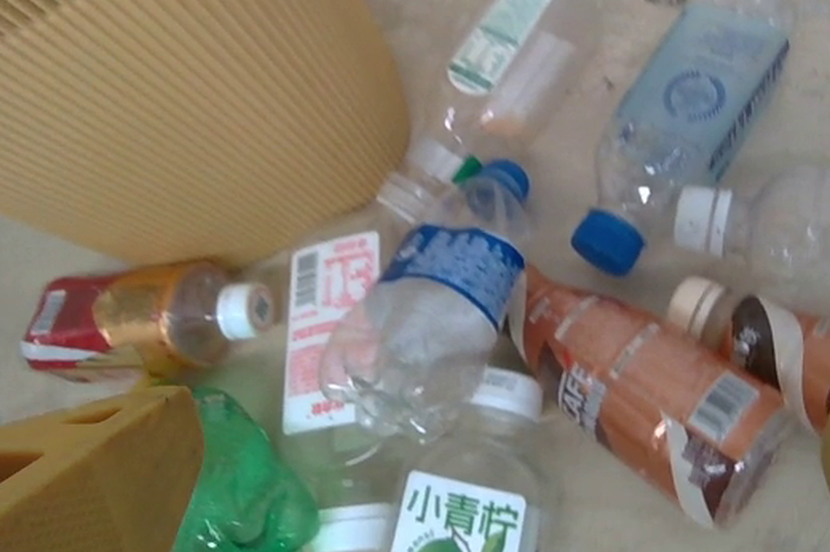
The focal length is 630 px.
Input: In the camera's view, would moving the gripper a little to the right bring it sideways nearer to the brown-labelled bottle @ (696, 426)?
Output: yes
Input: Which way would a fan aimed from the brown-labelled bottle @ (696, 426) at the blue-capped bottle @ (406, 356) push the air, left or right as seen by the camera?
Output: left
